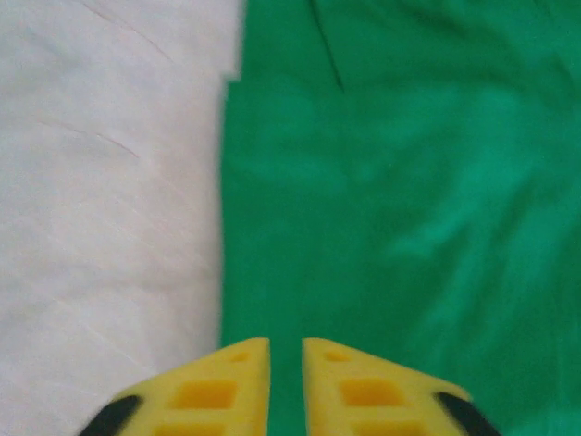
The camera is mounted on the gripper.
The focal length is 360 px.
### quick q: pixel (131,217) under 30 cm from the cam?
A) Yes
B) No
A)

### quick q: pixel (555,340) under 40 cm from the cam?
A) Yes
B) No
A)

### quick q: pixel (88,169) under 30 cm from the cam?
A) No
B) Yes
B)

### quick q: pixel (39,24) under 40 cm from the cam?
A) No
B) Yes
B)

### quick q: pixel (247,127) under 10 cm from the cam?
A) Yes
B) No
B)

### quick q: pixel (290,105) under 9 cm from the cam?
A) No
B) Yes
A)

